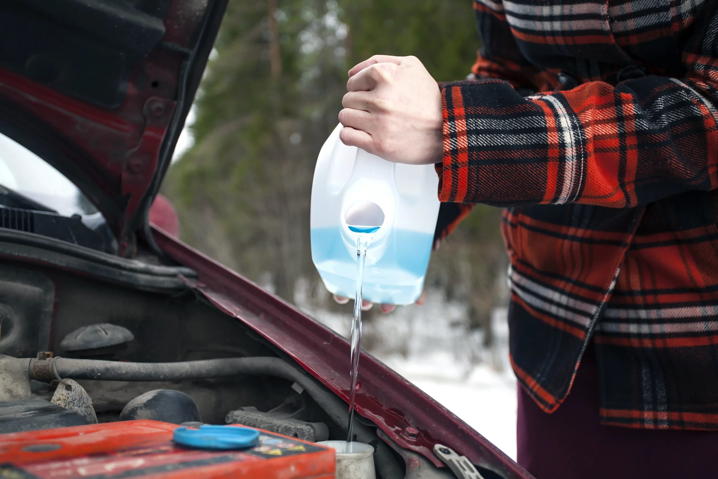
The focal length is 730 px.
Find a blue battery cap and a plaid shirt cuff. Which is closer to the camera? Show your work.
Blue battery cap: pixel (217, 436), depth ≈ 68.8 cm
Plaid shirt cuff: pixel (489, 145), depth ≈ 75.9 cm
Depths: 68.8 < 75.9
Closer: blue battery cap
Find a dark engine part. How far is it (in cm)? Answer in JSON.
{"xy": [278, 424], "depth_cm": 88.9}
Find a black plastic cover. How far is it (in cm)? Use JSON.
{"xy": [162, 407], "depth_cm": 90.1}
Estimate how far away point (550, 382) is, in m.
0.977
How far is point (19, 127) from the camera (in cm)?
109.9
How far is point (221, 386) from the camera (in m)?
1.078
